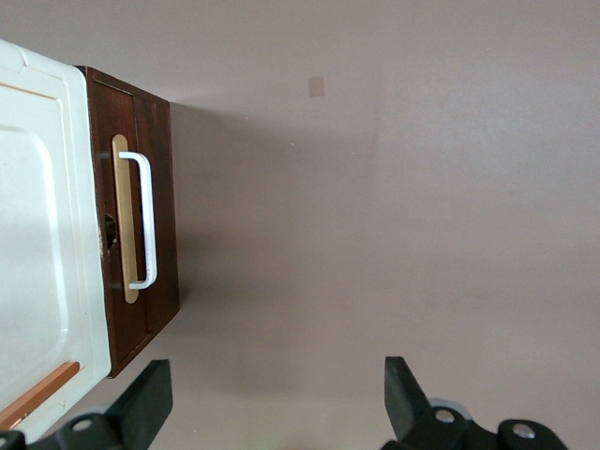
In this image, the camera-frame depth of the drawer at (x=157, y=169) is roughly 52.6 centimetres.
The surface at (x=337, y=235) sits 59.0 centimetres from the camera.
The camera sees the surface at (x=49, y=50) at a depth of 55.3 centimetres.
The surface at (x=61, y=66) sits 34.2 centimetres from the camera.
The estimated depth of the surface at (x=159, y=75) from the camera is 55.3 centimetres.
